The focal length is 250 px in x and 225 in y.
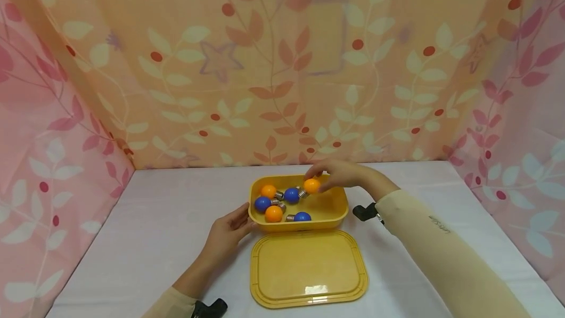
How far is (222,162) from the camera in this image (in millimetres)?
805

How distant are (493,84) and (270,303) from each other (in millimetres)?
768

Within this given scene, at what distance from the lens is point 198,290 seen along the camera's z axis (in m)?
0.49

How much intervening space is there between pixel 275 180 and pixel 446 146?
572mm

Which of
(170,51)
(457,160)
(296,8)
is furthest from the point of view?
(457,160)

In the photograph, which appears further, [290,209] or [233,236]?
[290,209]

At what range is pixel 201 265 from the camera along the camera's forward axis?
48.9 cm

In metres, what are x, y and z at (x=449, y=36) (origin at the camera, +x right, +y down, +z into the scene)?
(0.362, -0.296, 0.518)

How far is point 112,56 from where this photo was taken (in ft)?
1.77

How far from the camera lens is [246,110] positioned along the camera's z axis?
655 millimetres

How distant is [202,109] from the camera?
651 mm

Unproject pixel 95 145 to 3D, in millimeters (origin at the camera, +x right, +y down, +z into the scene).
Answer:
(-464, -38, 634)

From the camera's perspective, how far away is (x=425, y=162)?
2.610 ft

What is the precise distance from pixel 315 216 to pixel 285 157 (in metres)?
0.23

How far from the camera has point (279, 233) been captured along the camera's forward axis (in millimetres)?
615

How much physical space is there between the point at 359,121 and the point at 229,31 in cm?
41.5

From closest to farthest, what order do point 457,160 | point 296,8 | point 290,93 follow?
point 296,8 < point 290,93 < point 457,160

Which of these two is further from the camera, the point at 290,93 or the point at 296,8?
the point at 290,93

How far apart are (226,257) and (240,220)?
0.09 metres

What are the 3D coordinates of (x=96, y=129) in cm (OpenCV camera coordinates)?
(-46.9, -8.3, 64.1)

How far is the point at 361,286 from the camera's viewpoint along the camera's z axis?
0.53 meters

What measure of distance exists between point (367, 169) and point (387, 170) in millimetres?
306

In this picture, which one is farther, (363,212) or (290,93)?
(290,93)
